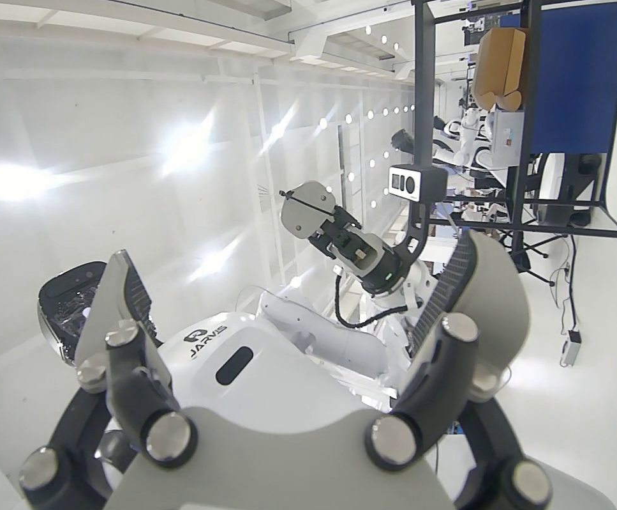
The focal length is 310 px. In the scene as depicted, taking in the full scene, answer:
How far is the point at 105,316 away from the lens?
8.8cm

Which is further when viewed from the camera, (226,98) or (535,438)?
(226,98)

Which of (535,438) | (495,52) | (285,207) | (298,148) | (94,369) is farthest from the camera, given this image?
(298,148)

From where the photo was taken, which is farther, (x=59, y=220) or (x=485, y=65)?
(x=59, y=220)

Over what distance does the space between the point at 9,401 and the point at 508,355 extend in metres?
4.200

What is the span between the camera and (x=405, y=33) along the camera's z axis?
19.257 ft

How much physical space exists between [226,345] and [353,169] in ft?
20.849

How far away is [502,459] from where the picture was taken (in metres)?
0.073

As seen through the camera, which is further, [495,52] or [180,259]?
[180,259]

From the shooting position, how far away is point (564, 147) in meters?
1.351

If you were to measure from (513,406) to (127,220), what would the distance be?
4463 millimetres

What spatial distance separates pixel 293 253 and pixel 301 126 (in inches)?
86.61

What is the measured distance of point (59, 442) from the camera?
6.7 cm

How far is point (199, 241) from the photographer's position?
3.985 metres

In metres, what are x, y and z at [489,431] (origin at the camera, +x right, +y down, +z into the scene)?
(0.044, 0.042, 0.078)

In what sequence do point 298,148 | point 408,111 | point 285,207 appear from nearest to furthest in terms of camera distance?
1. point 285,207
2. point 298,148
3. point 408,111

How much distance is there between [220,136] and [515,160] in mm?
3570

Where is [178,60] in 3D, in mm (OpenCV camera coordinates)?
(-1471, -2279, 3245)

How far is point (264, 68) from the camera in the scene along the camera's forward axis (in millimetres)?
4315

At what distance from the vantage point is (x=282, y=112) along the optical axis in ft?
15.524

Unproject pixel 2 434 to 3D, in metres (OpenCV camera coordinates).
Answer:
(-2.996, 1.811, 2.664)

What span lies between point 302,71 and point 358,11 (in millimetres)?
1364

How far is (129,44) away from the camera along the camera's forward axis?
2.726 meters
